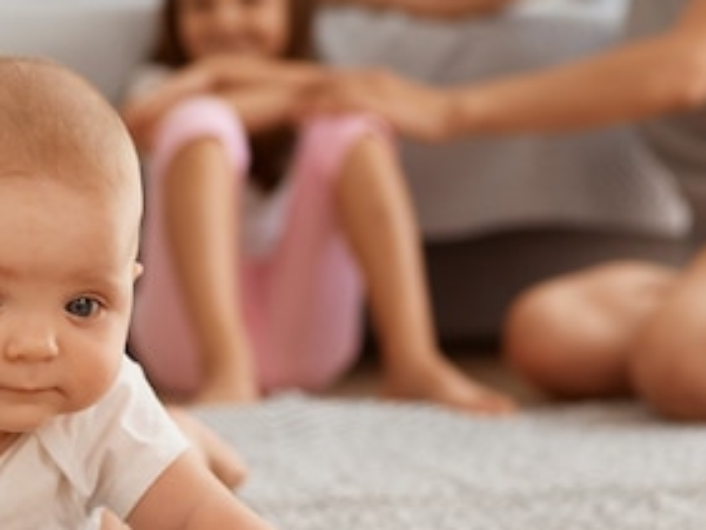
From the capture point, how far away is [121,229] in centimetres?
89

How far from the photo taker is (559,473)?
1517 mm

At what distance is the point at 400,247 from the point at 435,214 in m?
0.22

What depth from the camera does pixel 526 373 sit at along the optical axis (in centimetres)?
210

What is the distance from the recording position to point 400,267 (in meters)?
2.07

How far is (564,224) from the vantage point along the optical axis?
2.37 m

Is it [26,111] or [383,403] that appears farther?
[383,403]

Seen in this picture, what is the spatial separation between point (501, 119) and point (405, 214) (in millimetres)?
143

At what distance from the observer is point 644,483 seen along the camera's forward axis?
1.46 meters

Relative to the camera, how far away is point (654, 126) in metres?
2.20

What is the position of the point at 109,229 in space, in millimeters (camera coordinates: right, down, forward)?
(-106, -15, 883)

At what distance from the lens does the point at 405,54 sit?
2.28 m

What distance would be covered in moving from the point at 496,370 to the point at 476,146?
0.30 meters

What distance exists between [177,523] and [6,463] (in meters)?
0.09

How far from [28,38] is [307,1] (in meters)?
0.31

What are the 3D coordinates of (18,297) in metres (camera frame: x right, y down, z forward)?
(-0.14, 0.01, 0.88)

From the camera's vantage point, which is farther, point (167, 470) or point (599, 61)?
point (599, 61)

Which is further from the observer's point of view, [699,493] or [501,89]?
[501,89]

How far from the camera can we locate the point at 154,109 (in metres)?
2.05

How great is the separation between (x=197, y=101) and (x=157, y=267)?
184mm

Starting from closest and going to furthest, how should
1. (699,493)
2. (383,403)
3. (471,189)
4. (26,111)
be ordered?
(26,111), (699,493), (383,403), (471,189)

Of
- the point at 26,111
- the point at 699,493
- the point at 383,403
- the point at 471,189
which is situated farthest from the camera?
the point at 471,189

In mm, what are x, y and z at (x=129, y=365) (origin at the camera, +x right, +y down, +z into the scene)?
(-109, 49, 995)
